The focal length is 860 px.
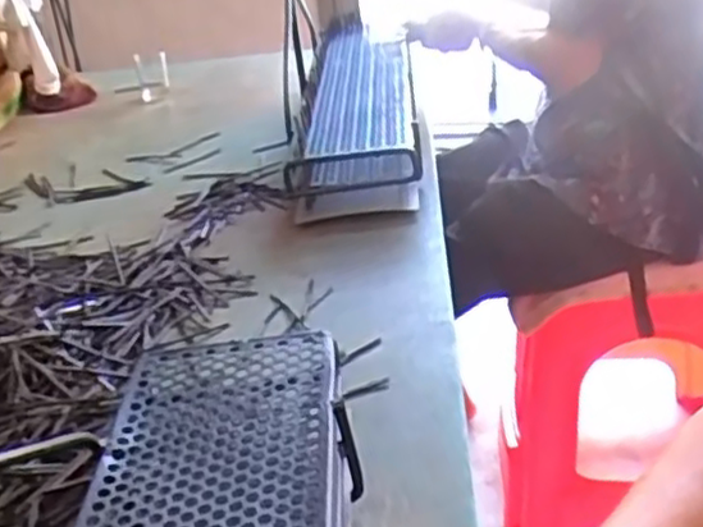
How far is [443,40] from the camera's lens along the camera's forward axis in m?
1.258

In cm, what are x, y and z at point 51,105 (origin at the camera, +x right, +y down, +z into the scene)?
(-58.1, -30.7, 167.8)

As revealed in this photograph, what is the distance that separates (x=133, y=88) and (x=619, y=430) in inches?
44.02

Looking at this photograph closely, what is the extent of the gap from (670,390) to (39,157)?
3.858 ft

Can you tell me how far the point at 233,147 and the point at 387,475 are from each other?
770 mm

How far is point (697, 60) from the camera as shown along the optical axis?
3.234 ft

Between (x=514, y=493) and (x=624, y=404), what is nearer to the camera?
(x=514, y=493)

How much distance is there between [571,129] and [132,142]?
704 mm

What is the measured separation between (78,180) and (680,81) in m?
0.829

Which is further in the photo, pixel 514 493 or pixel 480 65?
pixel 480 65

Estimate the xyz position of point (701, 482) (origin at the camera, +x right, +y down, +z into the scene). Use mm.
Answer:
(141, 89, 345)

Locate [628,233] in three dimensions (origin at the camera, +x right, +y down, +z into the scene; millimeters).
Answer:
(341, -37, 1052)

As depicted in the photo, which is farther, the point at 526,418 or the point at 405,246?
the point at 526,418

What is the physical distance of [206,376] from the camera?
598 mm

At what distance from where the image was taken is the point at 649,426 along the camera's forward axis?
5.153 ft

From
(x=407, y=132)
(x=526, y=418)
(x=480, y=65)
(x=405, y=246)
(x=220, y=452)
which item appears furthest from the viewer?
(x=480, y=65)

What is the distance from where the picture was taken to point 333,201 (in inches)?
39.56

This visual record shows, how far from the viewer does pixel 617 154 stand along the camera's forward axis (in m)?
1.028

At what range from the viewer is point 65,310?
32.98 inches

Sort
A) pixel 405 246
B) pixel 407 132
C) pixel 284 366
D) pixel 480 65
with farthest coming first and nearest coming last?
pixel 480 65 > pixel 407 132 > pixel 405 246 > pixel 284 366

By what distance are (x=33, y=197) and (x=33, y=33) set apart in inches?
21.00

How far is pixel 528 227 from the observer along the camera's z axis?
3.559 feet

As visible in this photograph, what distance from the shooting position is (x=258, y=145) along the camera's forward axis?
127.4 cm
